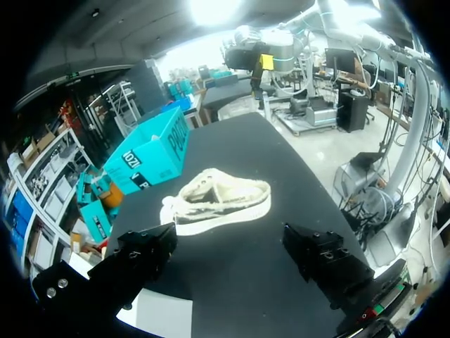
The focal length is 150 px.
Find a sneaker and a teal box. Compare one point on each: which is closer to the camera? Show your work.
Sneaker: at (228, 203), depth ≈ 26.0 cm
Teal box: at (149, 158), depth ≈ 42.8 cm
Comparison: 26.0 < 42.8
Closer to the camera: sneaker
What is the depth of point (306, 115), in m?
1.789
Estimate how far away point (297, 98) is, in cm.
197.5
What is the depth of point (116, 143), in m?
3.111
